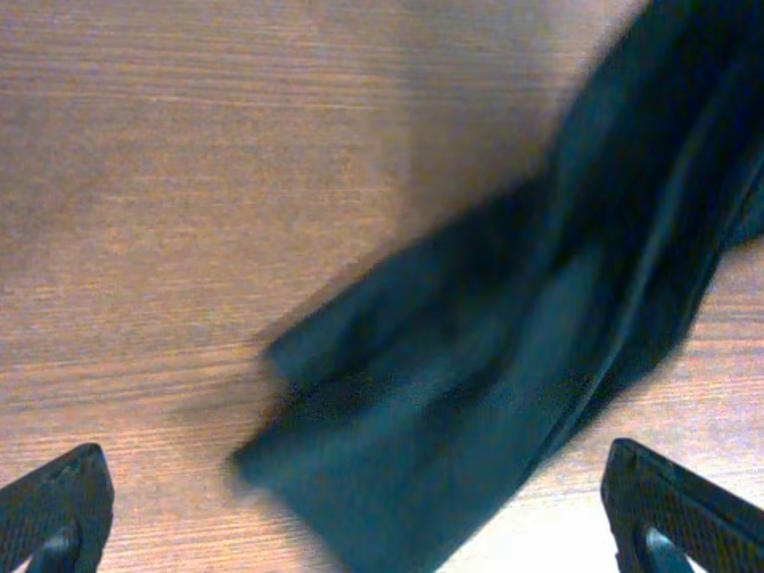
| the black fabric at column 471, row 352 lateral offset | Right 2 in |
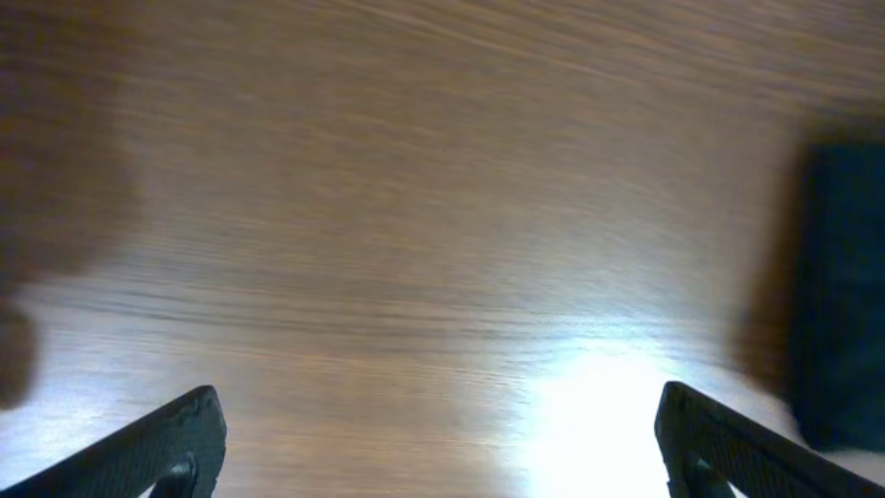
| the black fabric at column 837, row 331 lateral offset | Right 10 in |
